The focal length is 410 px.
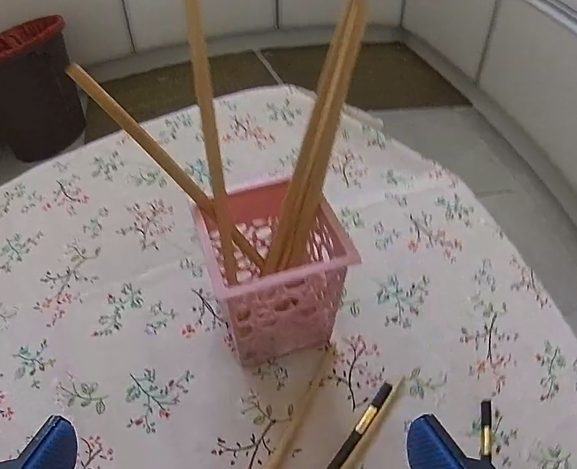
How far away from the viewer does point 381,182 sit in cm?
40.6

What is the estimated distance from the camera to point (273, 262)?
0.811 feet

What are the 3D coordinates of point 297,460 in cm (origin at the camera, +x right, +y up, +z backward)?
(0.8, -14.2, -23.2)

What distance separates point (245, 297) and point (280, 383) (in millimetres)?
93

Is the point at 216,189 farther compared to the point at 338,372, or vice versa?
the point at 338,372

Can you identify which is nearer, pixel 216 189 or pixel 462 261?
pixel 216 189

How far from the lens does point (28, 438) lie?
0.225m

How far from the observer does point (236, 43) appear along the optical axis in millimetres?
1105

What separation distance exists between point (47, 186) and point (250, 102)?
24.6 cm

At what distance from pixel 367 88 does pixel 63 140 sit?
2.507ft

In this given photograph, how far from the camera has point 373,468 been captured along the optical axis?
230 millimetres

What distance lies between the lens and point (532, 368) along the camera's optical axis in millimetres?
276

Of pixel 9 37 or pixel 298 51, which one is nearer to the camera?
pixel 9 37

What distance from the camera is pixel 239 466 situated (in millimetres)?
228

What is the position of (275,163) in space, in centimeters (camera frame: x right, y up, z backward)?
(-1.2, 7.1, -40.7)

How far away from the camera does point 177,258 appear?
1.092 feet

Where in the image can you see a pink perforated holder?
[280, 280]

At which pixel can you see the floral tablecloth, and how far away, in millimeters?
[86,339], 281 millimeters

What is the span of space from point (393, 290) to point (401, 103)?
2.617 ft
